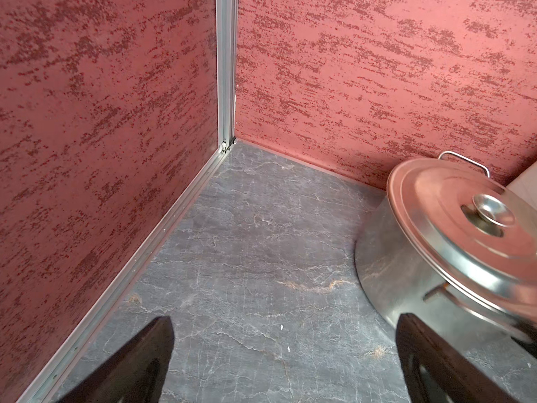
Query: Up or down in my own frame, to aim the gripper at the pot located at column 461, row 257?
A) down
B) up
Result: A
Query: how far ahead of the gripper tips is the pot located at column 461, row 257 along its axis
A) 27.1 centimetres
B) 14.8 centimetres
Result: B
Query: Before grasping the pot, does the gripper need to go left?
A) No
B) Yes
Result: A
